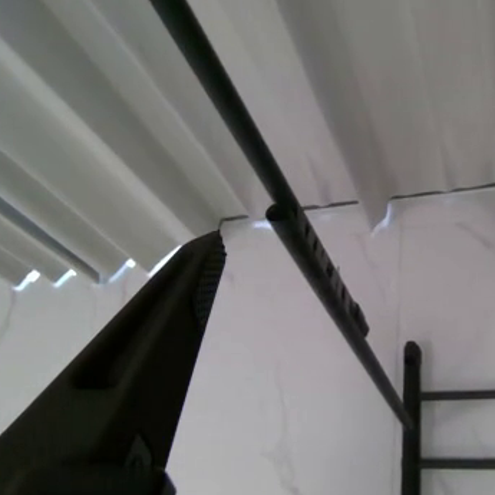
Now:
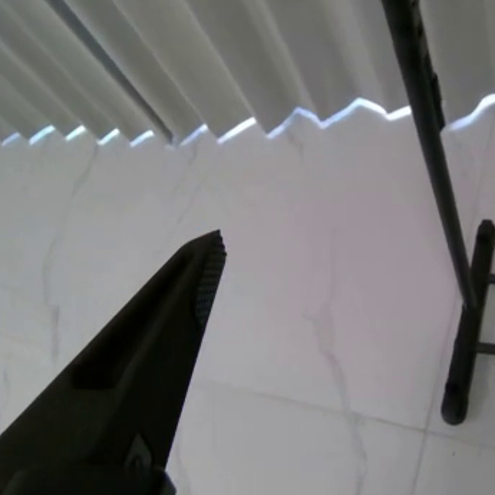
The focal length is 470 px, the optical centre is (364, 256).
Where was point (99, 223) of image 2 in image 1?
[30, 378]
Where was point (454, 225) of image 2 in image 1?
[388, 389]
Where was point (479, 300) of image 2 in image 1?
[415, 421]
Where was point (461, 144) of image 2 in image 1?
[375, 264]
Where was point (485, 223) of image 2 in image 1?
[409, 344]
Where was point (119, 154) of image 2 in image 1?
[41, 296]
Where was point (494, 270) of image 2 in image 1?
[423, 388]
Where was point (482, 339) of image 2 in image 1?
[423, 455]
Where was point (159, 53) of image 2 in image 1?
[80, 210]
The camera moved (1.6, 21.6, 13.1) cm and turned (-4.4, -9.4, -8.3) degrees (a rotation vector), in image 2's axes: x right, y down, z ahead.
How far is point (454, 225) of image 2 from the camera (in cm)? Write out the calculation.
Same point in image 1: (388, 389)
Lens distortion: small
Without the rotation = (388, 389) rotated by (4.4, 9.4, 8.3) degrees = (448, 361)
Disparity in y = 361 − 225 = 136 px
Pixels from centre = 361 − 256 = 105 px
Depth = (focal length × move down − pixels from centre × move ahead) ÷ disparity = (470 × 21.6 − 105 × 13.1) ÷ 136 = (10152 − 1375.5) ÷ 136 = 8776.5 ÷ 136 = 64.5 cm
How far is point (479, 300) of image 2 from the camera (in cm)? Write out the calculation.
Same point in image 1: (415, 421)
Lens distortion: small
Without the rotation = (415, 421) rotated by (4.4, 9.4, 8.3) degrees = (470, 397)
Disparity in y = 397 − 300 = 97 px
Pixels from centre = 397 − 256 = 141 px
Depth = (focal length × move down − pixels from centre × move ahead) ÷ disparity = (470 × 21.6 − 141 × 13.1) ÷ 97 = (10152 − 1847.1) ÷ 97 = 8304.9 ÷ 97 = 85.6 cm
